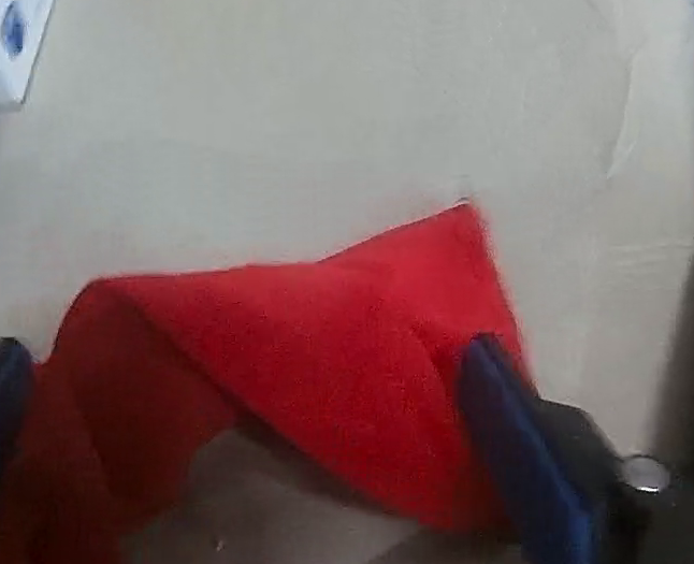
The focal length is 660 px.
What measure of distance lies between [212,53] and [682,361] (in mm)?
157

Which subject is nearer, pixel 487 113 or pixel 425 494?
pixel 425 494

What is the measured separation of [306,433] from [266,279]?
0.03 metres

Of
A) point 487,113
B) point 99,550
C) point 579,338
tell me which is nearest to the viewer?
point 99,550

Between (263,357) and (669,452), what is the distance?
0.290ft

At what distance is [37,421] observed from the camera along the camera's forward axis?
10.8 centimetres

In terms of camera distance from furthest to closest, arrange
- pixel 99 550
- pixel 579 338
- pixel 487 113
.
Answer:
pixel 487 113 > pixel 579 338 > pixel 99 550

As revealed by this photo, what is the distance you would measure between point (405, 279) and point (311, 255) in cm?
2.8

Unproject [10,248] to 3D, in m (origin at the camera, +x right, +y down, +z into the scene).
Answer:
(-0.086, -0.006, 0.154)

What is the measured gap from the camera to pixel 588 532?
0.243 ft

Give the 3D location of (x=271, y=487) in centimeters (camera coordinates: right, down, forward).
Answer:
(-1.4, 4.1, 12.6)

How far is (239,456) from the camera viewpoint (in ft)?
0.42

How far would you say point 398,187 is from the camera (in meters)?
0.16

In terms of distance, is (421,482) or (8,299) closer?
(421,482)

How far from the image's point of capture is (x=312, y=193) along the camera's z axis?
16.3 centimetres

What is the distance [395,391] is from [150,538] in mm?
55

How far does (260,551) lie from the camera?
0.12 metres

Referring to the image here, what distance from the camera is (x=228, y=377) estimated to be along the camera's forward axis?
118 mm

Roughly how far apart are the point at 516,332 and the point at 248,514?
0.07 m

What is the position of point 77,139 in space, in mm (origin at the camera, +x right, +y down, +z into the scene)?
(-76, -39, 173)

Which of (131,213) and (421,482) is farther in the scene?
(131,213)

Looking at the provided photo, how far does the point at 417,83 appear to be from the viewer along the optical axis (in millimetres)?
182

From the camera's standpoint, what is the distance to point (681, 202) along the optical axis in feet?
0.53
